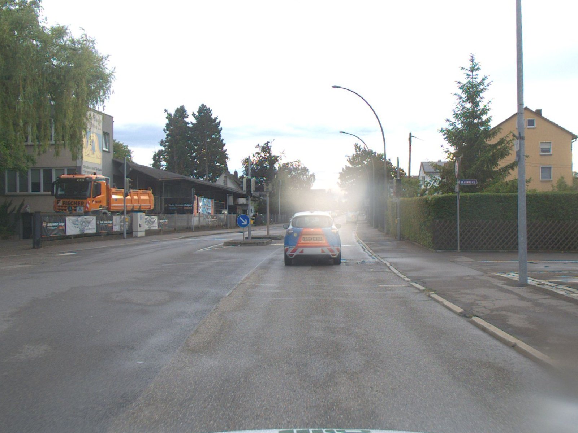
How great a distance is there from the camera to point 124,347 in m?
6.57

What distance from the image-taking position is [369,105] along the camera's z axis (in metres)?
40.1

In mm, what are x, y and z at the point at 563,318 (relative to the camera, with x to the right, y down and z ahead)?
(3787, 1338, 8033)

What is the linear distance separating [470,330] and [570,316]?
5.38 feet

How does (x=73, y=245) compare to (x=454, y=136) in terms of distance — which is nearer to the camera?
(x=73, y=245)

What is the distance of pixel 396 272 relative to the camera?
14.8 metres

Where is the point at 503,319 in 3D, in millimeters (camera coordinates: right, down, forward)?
(2943, 1350, 7969)

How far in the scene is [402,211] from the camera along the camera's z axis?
30.8 meters

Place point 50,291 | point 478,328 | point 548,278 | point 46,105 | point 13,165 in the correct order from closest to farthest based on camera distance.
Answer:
point 478,328
point 50,291
point 548,278
point 46,105
point 13,165

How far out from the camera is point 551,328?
7.30 meters

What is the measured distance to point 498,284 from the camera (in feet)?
37.6

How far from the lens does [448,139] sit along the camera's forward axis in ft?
102

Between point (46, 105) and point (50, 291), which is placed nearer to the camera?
point (50, 291)

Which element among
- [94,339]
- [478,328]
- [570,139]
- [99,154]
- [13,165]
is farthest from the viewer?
[570,139]

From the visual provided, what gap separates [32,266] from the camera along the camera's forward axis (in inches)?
632

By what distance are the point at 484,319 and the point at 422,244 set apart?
1680cm

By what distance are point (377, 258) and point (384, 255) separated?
146 cm

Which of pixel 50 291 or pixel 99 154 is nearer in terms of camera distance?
pixel 50 291

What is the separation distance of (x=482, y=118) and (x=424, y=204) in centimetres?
1072

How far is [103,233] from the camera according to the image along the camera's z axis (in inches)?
1195

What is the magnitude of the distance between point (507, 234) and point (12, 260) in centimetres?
1713

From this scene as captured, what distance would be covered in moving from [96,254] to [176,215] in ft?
72.7

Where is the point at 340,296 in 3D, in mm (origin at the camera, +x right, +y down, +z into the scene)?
(957, 1416, 10799)
